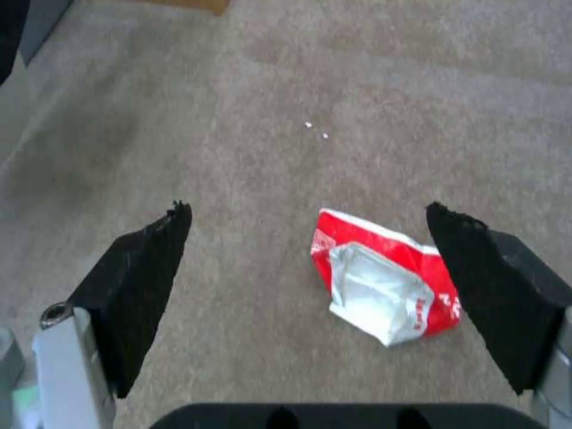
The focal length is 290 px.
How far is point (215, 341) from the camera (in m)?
0.325
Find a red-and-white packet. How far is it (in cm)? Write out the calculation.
Position in the image: (390, 286)
Edges: (313, 259), (459, 314)
Apparent size = √((459 − 313)² + (314 − 259)²) = 156 px
Real size ≈ 14.4 cm
Distance = focal length × real size ÷ apparent size = 290 × 14.4 ÷ 156 = 26.8 cm
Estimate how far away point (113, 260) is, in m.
0.084
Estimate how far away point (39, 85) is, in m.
0.590
